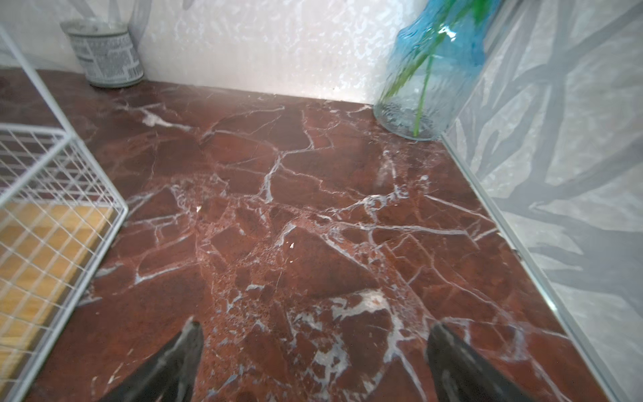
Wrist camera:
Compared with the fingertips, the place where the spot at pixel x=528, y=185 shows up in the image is higher.
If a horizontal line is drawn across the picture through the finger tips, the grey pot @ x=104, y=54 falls above it.
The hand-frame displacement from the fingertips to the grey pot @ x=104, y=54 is 29.1 centimetres left, 12.0 centimetres up and 29.7 centimetres forward.
